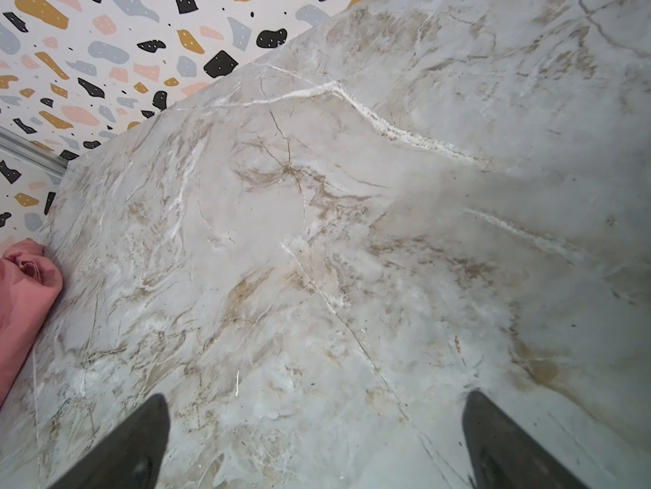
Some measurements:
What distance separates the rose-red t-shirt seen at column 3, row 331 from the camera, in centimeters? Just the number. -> 45.0
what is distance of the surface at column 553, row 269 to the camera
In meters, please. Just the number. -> 0.183
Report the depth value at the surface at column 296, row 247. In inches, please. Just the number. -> 11.1
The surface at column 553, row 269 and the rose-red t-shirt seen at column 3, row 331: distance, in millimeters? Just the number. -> 668
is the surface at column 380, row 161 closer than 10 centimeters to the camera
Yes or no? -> No
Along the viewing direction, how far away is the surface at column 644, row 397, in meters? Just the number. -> 0.151
